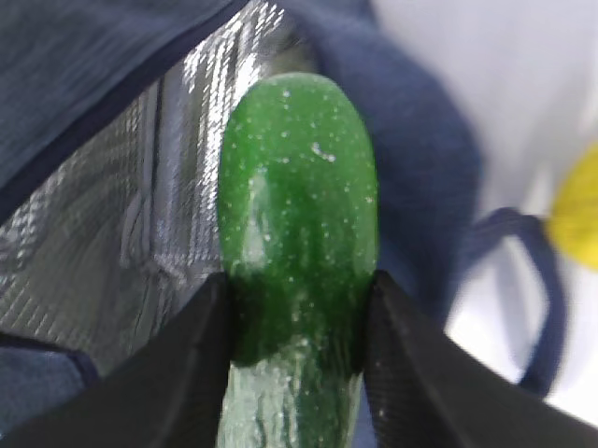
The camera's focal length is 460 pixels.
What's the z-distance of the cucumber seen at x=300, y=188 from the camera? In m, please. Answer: about 0.100 m
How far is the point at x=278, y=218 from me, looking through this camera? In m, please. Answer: about 0.101 m
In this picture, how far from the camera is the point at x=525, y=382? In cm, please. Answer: about 25.2 cm
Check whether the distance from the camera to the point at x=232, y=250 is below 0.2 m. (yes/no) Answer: yes
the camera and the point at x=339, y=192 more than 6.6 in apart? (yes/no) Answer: no
